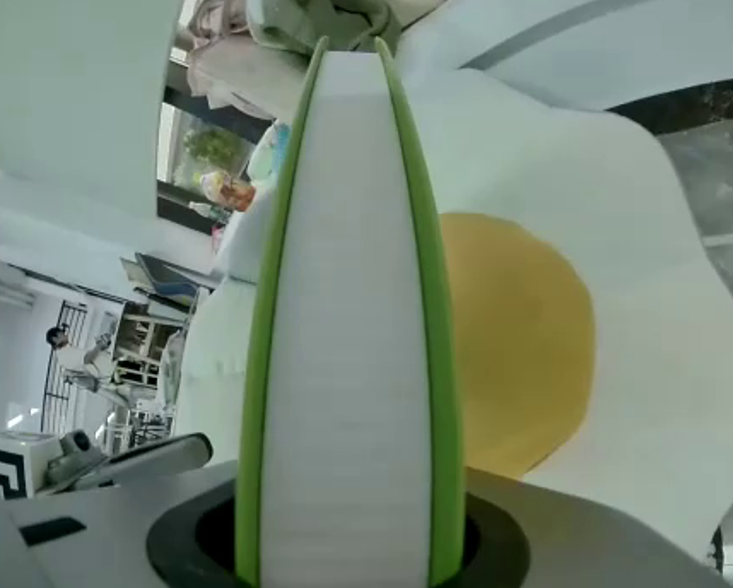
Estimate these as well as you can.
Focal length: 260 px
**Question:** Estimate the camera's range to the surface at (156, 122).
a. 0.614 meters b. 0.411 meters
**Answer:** a. 0.614 meters

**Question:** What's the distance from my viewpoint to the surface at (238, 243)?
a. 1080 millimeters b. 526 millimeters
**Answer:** b. 526 millimeters

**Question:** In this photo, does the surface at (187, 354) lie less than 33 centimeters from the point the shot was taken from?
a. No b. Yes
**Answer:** a. No

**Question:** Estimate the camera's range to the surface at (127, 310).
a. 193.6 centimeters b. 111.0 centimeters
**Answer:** a. 193.6 centimeters

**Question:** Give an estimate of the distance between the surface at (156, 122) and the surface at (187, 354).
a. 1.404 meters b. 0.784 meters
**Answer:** b. 0.784 meters

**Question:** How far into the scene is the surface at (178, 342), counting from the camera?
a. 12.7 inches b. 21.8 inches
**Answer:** b. 21.8 inches

